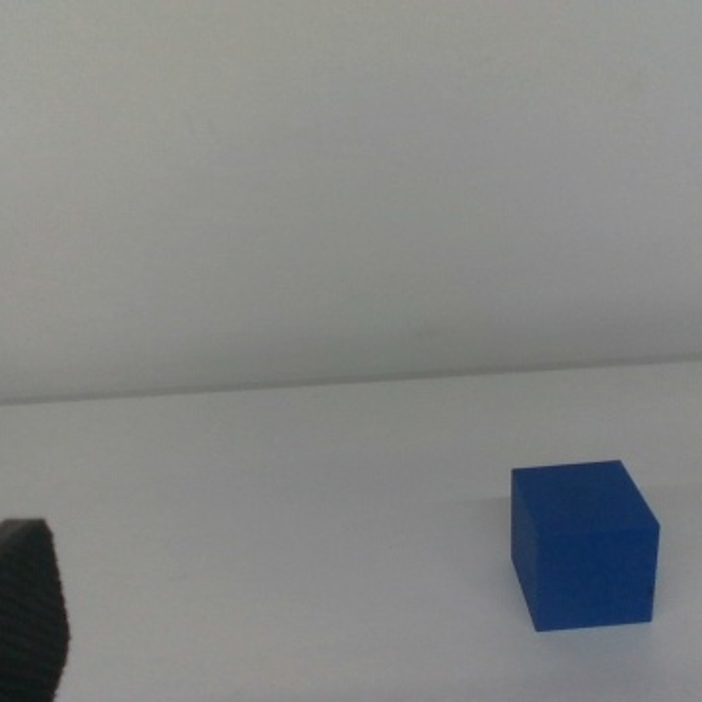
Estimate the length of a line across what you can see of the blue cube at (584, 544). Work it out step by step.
Actual size ≈ 6.8 cm
Endpoints: (579, 465), (591, 626)
Apparent size = √((591 − 579)² + (626 − 465)²) = 161 px
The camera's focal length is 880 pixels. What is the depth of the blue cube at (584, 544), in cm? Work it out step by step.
Depth = focal length × actual size ÷ apparent size = 880 × 6.8 ÷ 161 = 37.2 cm
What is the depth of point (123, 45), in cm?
54.1
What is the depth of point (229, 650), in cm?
37.8
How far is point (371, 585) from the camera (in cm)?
40.9
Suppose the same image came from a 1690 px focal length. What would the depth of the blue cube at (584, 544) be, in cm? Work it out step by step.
Depth = focal length × actual size ÷ apparent size = 1690 × 6.8 ÷ 161 = 71.4 cm
